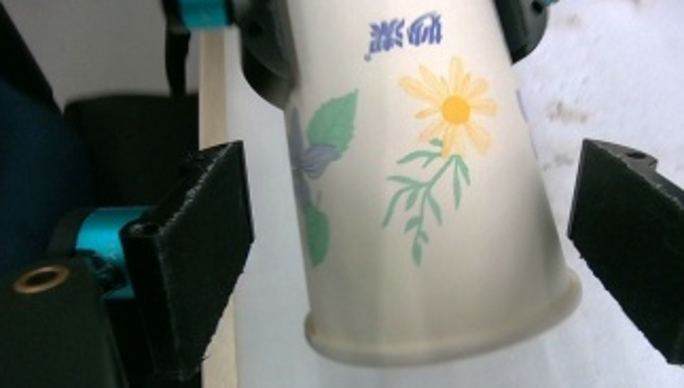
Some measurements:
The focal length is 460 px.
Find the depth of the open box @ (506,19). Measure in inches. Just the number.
No open box in view
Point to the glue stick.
Glue stick not visible
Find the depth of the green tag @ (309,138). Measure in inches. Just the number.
Green tag not found
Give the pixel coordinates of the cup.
(424,164)
